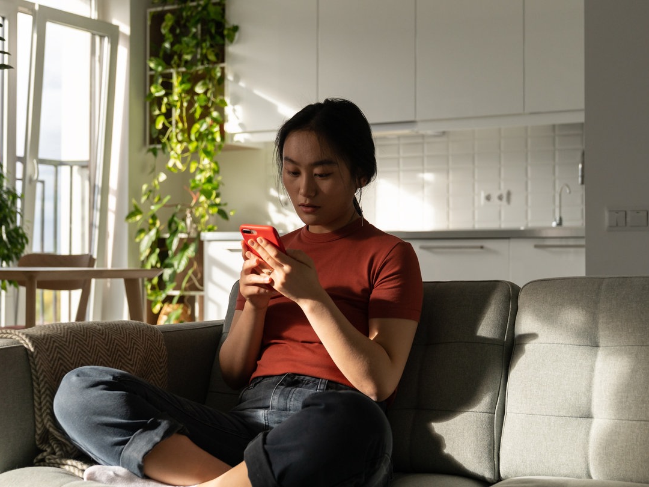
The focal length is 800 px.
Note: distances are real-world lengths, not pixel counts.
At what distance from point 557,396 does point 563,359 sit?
0.25ft

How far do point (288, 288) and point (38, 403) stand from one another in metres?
0.53

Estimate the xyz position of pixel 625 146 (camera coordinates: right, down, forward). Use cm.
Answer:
(111, -36, 294)

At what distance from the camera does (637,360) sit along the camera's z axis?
4.99ft

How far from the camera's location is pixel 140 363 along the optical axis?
1744mm

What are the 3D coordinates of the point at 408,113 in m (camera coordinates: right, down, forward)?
(0.49, -0.74, 4.59)

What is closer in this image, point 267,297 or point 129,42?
point 267,297

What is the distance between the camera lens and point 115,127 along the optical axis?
5415 mm

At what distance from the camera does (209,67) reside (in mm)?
5204

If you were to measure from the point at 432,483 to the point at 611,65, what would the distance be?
2011 mm

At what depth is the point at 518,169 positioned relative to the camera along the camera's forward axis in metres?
4.60

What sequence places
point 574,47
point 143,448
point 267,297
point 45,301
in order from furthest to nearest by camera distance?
point 45,301 → point 574,47 → point 267,297 → point 143,448

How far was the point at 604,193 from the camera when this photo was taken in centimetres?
296

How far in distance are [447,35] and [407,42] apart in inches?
9.8

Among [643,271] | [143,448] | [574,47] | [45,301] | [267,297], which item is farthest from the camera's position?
[45,301]

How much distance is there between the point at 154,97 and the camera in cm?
546

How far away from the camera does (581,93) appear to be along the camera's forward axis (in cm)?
415

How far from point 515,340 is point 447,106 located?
9.74 feet

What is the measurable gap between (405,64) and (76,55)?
2185mm

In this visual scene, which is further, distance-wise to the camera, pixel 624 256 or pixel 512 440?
pixel 624 256

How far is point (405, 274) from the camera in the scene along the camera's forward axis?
1635mm

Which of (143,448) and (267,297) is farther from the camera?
(267,297)

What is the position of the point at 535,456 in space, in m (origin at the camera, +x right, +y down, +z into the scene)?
(0.41, 0.41, 1.55)
